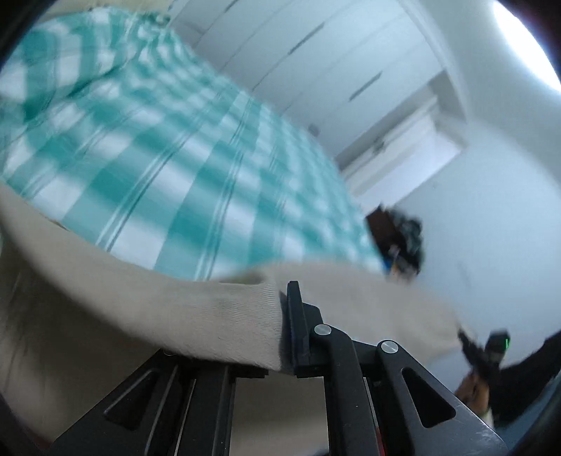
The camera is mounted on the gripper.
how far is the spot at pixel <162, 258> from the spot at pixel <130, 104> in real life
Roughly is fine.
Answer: 46 cm.
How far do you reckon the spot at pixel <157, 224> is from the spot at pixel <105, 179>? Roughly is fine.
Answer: 14 cm.
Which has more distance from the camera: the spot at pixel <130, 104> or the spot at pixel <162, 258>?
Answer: The spot at pixel <130, 104>.
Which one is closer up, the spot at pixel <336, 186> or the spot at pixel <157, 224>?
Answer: The spot at pixel <157, 224>.
